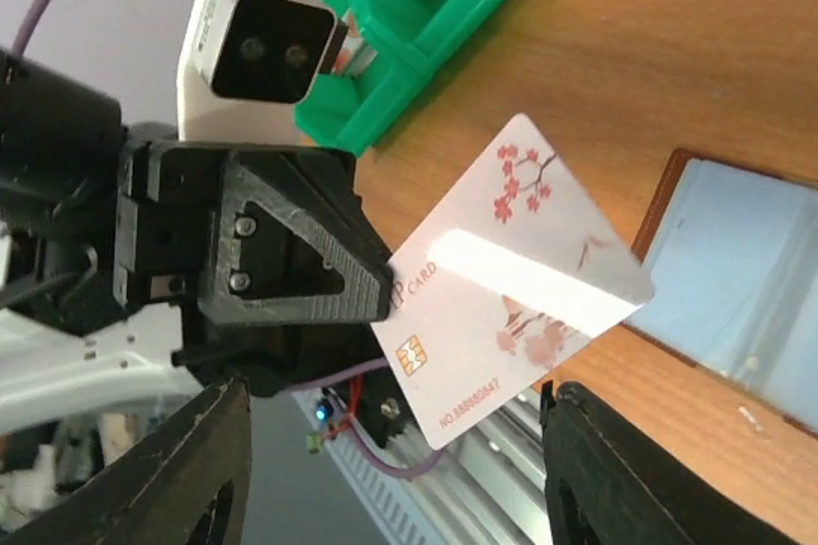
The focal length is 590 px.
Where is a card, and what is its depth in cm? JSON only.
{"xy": [514, 273], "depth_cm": 14.6}
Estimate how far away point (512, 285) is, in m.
0.15
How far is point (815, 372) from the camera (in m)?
0.24
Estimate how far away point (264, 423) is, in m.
0.62
